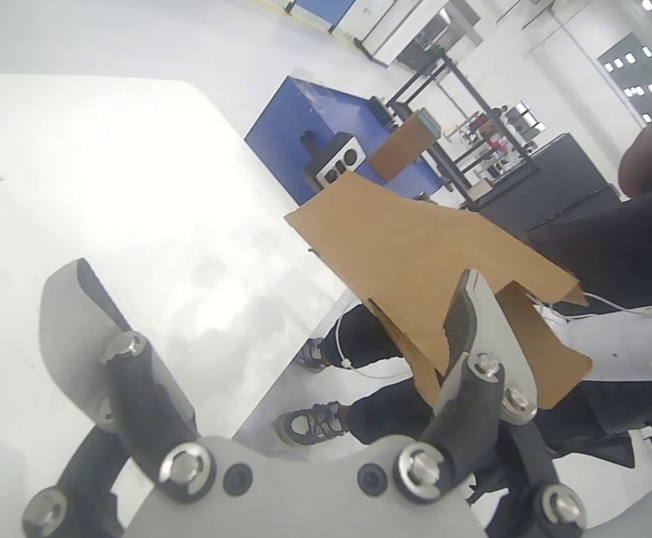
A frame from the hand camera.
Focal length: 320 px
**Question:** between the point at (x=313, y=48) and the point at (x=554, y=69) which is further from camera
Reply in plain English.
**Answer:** The point at (x=554, y=69) is the more distant one.

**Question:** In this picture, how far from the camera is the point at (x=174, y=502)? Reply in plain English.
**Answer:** It's 0.05 m away.

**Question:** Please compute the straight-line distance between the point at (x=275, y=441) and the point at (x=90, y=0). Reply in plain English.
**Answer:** I'd say 2.58 m.

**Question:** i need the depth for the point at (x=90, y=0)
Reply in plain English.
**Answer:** Close to 1.66 m.

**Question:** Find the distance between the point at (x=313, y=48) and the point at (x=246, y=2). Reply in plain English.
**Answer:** Straight line: 1.06 m.

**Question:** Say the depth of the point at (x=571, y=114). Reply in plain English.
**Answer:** Maybe 5.94 m.

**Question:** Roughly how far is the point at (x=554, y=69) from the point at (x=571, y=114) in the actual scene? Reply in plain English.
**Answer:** I'd say 0.93 m.

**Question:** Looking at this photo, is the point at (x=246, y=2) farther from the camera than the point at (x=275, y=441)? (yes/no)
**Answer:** yes

